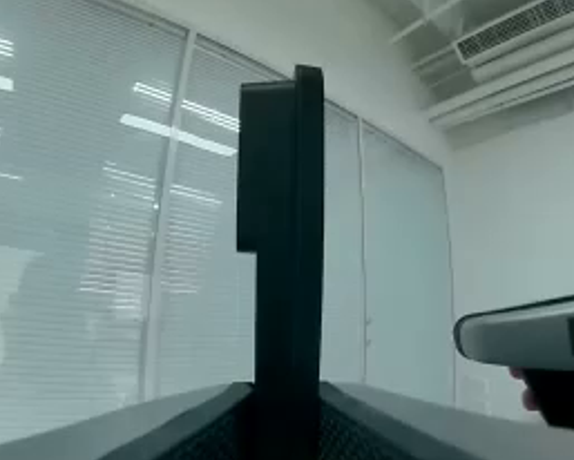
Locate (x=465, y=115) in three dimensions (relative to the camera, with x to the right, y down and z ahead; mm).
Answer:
(1364, -867, 2331)

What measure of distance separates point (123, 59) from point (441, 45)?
101.07 inches

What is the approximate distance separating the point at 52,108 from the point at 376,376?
183.4cm

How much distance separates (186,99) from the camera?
1239mm

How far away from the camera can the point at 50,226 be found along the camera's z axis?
0.881 m

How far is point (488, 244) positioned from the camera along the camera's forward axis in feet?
7.522

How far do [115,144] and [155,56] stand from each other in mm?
416

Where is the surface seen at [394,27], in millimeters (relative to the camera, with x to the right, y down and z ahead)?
(893, -1652, 2455)

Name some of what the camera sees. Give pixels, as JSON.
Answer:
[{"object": "telephone handset", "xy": [280, 324]}]

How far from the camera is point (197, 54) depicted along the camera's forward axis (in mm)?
1301

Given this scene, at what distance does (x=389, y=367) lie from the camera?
1.728 metres

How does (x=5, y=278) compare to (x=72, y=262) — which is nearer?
(x=5, y=278)

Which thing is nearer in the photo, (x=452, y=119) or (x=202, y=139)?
(x=202, y=139)

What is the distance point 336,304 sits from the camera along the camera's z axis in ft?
5.085

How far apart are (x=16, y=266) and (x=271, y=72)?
132.7 cm

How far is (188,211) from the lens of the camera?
1186mm

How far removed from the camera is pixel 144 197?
42.79 inches

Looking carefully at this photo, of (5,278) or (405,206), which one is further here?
(405,206)
